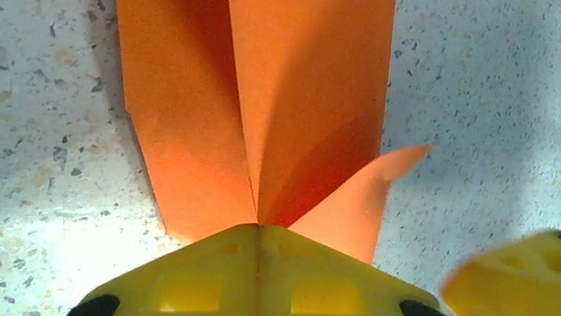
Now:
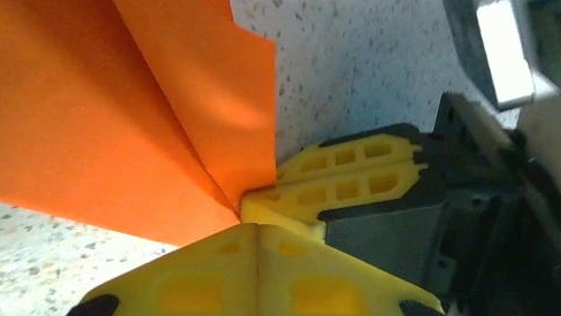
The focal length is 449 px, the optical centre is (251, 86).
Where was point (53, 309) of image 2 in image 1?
out of view
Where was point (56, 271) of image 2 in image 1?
hidden
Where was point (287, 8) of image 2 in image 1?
[404, 62]
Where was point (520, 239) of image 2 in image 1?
out of view
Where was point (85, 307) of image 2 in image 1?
on the gripper
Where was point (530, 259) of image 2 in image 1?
out of view
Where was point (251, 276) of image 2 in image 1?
on the gripper
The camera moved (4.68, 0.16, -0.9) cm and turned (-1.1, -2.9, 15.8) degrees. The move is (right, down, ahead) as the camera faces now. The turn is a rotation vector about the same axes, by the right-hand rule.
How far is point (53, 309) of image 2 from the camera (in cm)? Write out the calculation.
Same point in image 1: out of view, so can't triangulate
Depth by eye ≈ 13.4 cm
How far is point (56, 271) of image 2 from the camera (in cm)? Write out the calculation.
Same point in image 1: hidden, so can't triangulate
Depth by eye ≈ 13.3 cm
